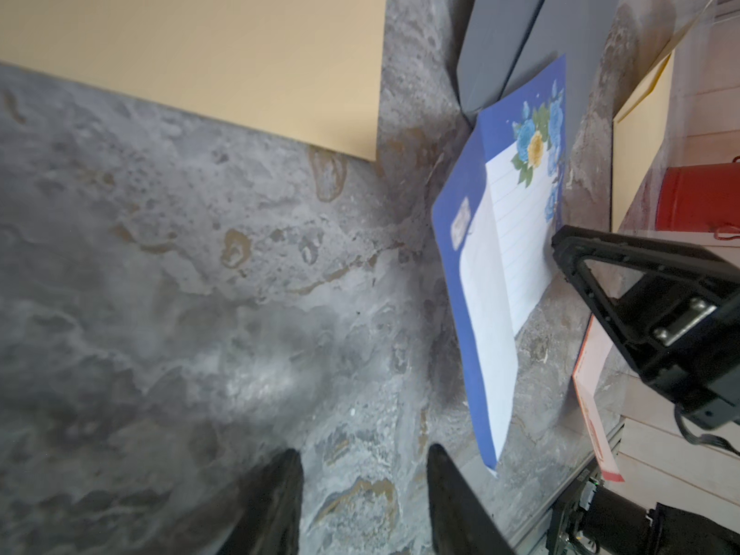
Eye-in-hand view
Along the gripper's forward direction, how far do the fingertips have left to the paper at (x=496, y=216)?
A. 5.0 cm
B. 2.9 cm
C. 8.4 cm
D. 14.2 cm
C
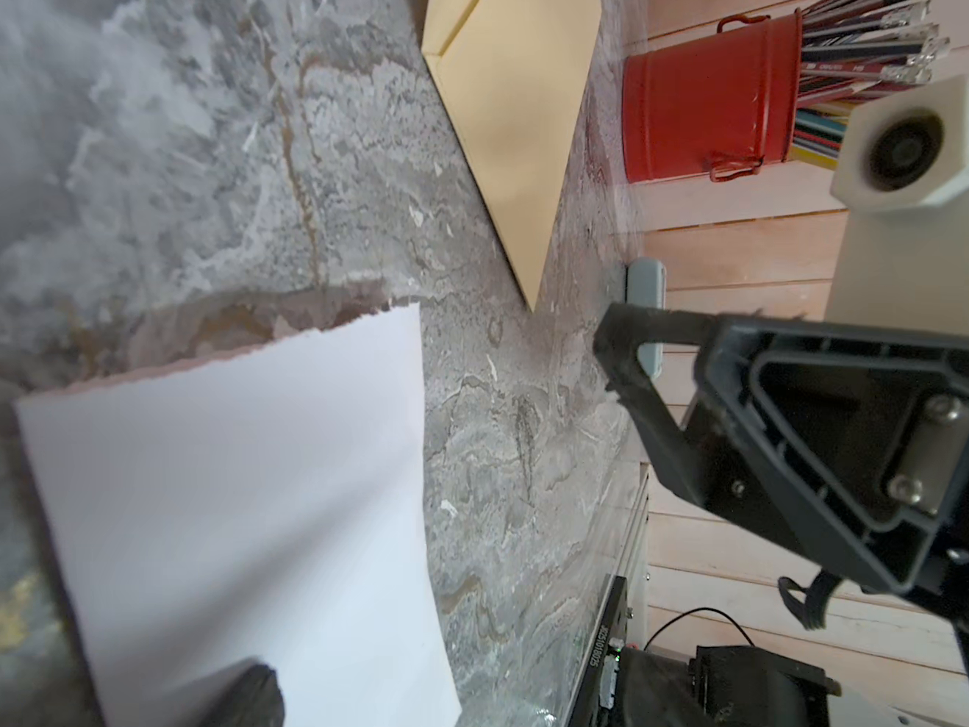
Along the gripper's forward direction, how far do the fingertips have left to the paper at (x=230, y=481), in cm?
1.0 cm.
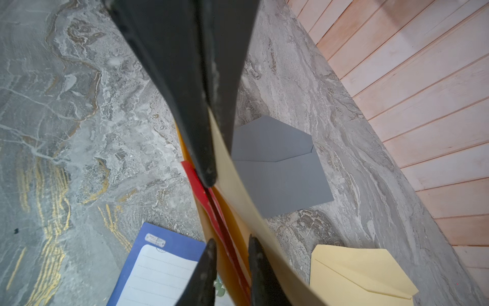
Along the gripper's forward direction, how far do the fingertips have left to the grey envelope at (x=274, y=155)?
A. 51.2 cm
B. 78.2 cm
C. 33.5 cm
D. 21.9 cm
D
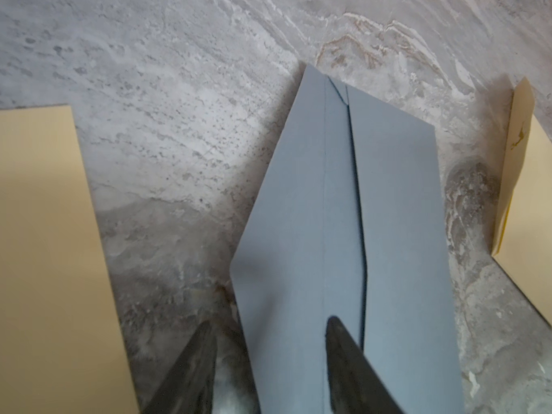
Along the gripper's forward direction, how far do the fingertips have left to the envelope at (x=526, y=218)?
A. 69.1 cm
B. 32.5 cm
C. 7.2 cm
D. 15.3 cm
D
